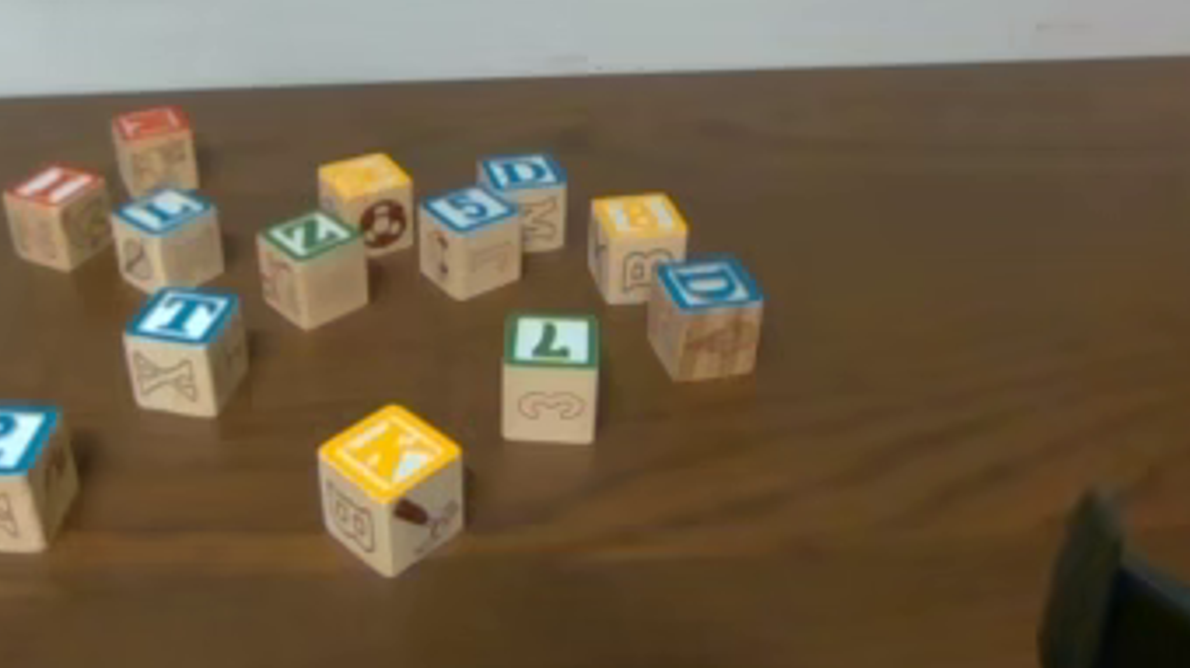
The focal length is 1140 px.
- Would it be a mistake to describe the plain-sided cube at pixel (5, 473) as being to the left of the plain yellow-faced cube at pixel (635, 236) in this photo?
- No.
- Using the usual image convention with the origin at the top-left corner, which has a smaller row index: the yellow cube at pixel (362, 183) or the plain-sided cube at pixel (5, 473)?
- The yellow cube.
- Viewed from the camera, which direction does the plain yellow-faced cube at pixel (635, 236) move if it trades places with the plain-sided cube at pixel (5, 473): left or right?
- Left.
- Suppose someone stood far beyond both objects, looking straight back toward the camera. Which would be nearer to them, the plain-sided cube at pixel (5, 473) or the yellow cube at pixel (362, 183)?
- The yellow cube.
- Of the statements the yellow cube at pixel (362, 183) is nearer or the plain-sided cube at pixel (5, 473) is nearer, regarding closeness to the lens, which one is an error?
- The yellow cube is nearer.
